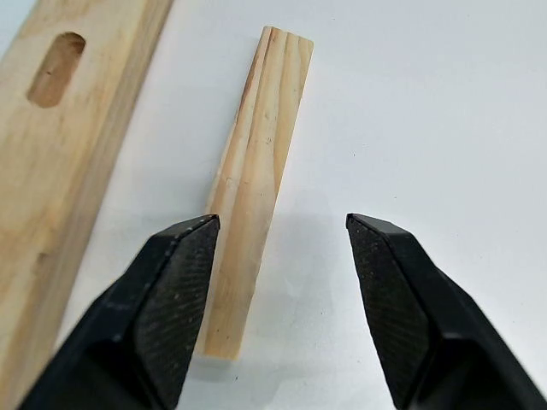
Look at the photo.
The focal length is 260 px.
(1) Please report the distance between the lens and point [65, 238]. Measure in centimeters. Return JSON.
Solution: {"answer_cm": 9.5}
(2) How far does point [42, 200] lie from the point of view of this shot, in centimeters? Return JSON.
Solution: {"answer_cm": 9.1}
(3) Estimate the distance between the camera and the short crossbar at [257, 171]. Measure in centimeters. Return JSON.
Solution: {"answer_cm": 11.5}
(4) How far into the scene is point [267, 361], counting from the camera, in centimeters? Return JSON.
Solution: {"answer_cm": 10.7}
(5) how far is the short crossbar at [257, 171] from point [42, 200] in real life
Measure in centimeters. Return JSON.
Solution: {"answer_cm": 7.9}
(6) If I'm looking through this camera, how far away is point [30, 102], in centimeters? Return JSON.
Solution: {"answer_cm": 9.8}
(7) Say the depth of point [247, 79]. Measure in centimeters. Return JSON.
Solution: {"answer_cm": 12.6}
